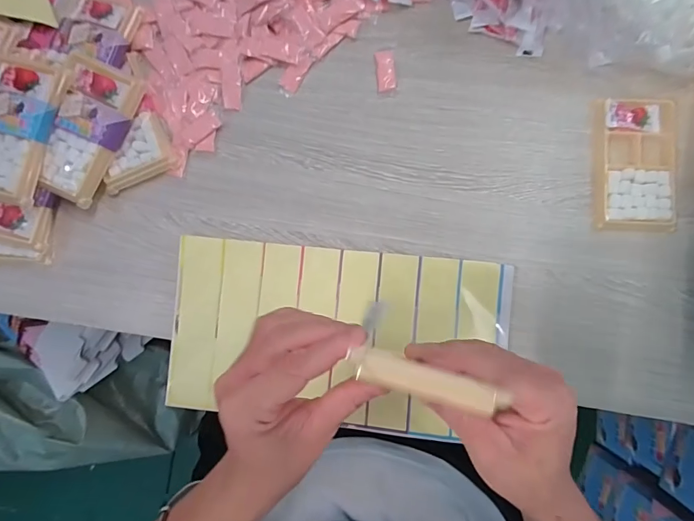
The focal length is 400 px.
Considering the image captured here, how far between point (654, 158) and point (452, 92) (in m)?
0.213

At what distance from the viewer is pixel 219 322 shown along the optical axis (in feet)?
1.350

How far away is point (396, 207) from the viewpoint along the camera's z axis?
16.11 inches

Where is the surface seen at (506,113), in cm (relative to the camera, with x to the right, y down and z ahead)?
(17.0, -15.6, 41.0)

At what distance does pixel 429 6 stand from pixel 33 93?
0.405 m

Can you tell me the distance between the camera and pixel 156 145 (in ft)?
1.372

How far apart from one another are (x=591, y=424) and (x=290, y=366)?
106.1 centimetres

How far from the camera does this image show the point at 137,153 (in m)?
0.415

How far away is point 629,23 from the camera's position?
0.369 m

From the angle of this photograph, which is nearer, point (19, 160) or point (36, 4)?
point (19, 160)

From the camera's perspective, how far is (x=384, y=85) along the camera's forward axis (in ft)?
1.374

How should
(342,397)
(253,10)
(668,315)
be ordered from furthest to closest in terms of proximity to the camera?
(253,10) > (668,315) > (342,397)

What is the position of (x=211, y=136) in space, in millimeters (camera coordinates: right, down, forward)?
(-143, -131, 426)

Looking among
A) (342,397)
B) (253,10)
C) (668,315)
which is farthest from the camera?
(253,10)

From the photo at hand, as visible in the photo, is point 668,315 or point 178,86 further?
point 178,86

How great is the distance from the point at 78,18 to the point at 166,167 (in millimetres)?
189

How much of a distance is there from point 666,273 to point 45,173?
0.622 metres

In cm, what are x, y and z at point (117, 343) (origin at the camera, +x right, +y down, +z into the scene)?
(-44.4, 16.2, 79.3)

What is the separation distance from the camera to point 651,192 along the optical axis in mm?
381

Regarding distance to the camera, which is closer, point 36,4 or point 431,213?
point 431,213

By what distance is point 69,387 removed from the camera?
2.472 feet

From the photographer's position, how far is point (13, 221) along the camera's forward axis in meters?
0.411

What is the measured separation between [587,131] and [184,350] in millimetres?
470
